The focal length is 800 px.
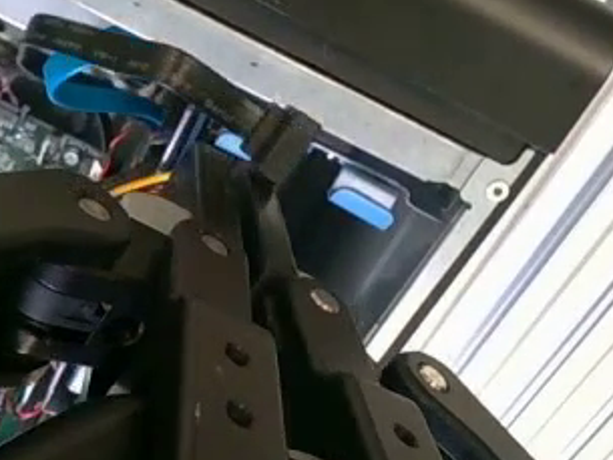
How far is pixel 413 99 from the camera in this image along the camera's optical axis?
175mm

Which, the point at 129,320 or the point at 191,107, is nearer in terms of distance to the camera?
the point at 129,320

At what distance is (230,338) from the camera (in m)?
0.10

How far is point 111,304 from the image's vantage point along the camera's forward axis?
0.359ft

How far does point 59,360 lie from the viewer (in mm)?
109

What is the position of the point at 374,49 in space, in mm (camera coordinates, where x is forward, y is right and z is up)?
(170, 14, 38)

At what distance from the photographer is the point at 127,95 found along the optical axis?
7.32 inches

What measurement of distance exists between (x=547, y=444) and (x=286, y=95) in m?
0.33

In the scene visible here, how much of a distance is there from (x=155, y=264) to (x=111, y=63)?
67mm

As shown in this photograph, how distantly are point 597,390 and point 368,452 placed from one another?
1.215ft

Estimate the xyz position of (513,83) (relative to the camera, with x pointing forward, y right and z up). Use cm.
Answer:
(17.4, 4.3, 3.1)

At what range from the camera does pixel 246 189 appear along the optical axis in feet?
0.49

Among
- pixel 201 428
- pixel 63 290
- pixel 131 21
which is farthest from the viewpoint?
pixel 131 21

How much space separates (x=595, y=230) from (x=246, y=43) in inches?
10.32

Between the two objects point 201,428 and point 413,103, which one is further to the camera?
point 413,103

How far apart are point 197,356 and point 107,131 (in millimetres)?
246

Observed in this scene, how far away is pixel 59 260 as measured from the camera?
0.10 metres

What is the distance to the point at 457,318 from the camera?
40.7 cm

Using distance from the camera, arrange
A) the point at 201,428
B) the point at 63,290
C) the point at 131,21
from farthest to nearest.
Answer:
the point at 131,21 > the point at 63,290 > the point at 201,428

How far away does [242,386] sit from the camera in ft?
0.29

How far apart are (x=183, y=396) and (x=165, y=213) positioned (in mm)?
56

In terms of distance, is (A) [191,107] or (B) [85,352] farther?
(A) [191,107]

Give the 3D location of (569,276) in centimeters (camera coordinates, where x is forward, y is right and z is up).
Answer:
(39.6, 12.3, -2.2)
